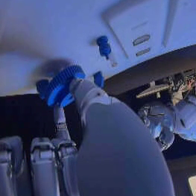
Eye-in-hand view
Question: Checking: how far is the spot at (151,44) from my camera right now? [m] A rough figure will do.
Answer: 0.14 meters.

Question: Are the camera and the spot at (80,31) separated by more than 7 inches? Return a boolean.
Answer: False

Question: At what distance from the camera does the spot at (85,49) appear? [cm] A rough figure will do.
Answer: 12 centimeters.

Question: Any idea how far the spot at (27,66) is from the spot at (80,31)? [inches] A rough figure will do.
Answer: 3 inches.

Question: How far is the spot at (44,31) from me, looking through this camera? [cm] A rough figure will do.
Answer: 7 centimeters.

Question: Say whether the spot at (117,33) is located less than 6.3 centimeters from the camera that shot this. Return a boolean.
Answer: False

